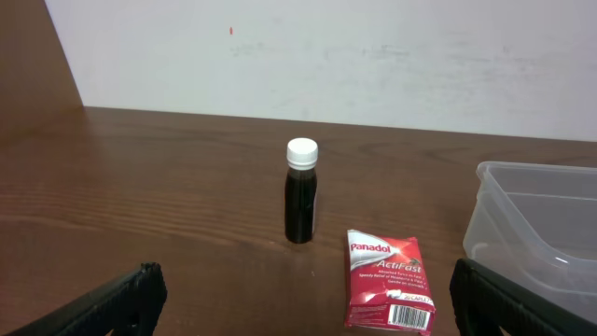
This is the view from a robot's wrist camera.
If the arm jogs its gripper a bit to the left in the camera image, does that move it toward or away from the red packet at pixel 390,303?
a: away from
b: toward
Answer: a: away from
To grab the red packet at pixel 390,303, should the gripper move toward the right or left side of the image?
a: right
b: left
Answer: a: right
